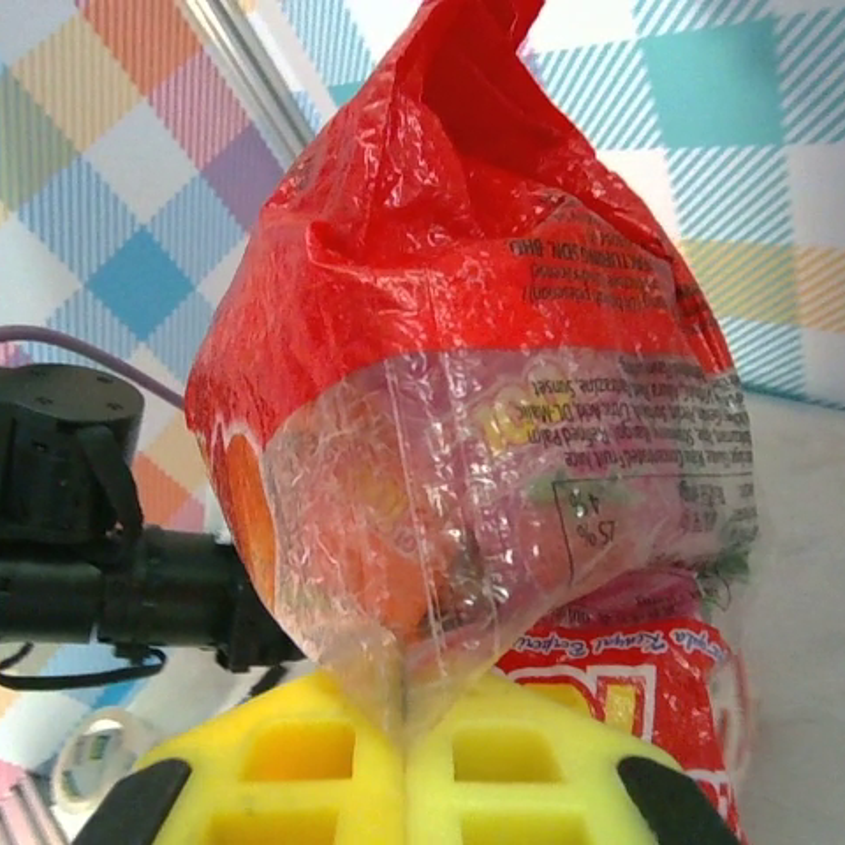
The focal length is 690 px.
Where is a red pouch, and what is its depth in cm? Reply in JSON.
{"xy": [463, 404], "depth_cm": 8.2}
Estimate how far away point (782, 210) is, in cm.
50.6
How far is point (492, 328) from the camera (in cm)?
8.7
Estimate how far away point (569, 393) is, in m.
0.090
